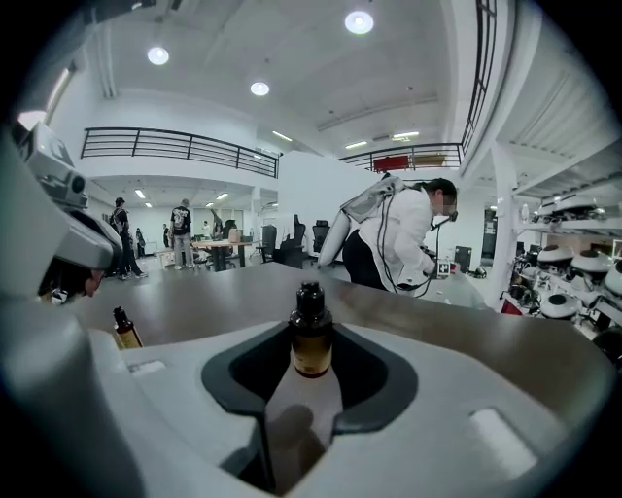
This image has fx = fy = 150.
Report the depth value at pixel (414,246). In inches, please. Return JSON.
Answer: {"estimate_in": 23.8}
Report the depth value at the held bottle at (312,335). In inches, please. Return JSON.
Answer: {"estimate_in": 3.8}
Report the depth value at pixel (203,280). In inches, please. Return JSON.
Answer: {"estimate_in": 16.6}
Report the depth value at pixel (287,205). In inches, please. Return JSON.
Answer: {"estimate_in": 177.2}
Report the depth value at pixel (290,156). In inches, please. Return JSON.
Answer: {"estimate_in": 166.5}
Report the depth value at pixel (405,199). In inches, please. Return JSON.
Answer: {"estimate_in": 25.1}
